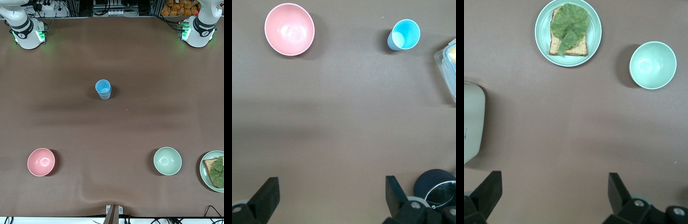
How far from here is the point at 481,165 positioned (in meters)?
0.604

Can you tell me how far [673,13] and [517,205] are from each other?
0.814m

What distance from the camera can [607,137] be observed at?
61.0cm

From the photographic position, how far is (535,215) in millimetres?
637

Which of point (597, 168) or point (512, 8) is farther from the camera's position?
point (597, 168)

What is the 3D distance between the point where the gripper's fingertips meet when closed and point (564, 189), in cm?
51.0

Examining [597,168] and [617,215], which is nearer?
[617,215]

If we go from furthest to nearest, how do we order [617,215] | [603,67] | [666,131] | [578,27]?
[666,131] → [603,67] → [578,27] → [617,215]

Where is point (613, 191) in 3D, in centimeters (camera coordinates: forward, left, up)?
(13.5, -2.7, -5.9)

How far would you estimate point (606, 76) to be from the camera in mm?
583

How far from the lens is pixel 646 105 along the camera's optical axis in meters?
0.601

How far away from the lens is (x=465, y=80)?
1.848 ft

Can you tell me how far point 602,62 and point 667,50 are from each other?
0.186 meters

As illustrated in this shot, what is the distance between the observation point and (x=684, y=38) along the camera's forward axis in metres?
0.578

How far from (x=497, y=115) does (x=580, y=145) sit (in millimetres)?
293

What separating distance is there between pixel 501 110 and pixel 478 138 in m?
0.112

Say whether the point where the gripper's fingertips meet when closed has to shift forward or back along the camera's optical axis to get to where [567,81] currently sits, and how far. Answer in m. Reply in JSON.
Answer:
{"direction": "forward", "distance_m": 0.417}

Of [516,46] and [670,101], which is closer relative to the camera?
[516,46]

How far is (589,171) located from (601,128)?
15.9 cm

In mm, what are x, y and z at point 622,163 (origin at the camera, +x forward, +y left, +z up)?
(624, -160, -175)

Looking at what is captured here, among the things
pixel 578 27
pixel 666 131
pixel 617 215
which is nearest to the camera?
pixel 617 215

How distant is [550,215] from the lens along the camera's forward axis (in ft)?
2.098

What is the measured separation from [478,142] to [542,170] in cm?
22.8

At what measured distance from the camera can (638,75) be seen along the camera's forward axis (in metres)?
0.571

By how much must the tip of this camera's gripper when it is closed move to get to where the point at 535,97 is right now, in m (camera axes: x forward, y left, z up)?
(0.419, 0.112, 0.110)

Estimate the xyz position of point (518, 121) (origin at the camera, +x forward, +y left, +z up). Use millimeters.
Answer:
(589, 189, -30)

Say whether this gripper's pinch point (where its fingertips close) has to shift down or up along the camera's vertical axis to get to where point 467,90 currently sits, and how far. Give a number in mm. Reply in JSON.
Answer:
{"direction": "up", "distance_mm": 123}
